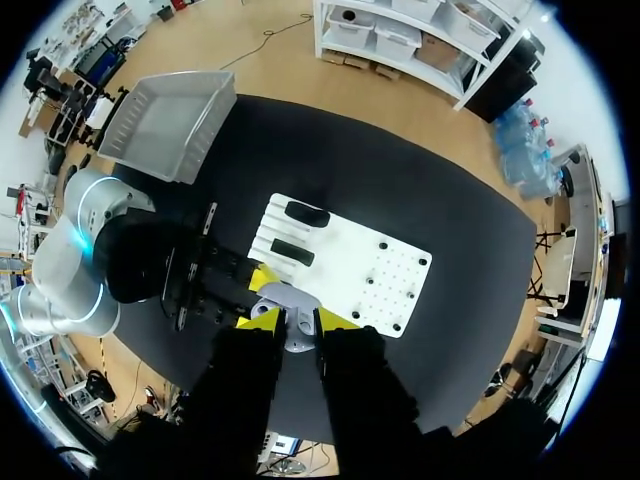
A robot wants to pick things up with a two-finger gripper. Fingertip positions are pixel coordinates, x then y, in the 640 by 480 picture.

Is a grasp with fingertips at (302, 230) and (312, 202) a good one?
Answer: Yes

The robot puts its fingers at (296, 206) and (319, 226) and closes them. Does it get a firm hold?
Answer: No

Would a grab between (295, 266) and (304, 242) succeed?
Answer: Yes

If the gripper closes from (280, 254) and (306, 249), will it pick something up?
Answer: No

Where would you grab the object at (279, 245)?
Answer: [[288, 264], [298, 239]]

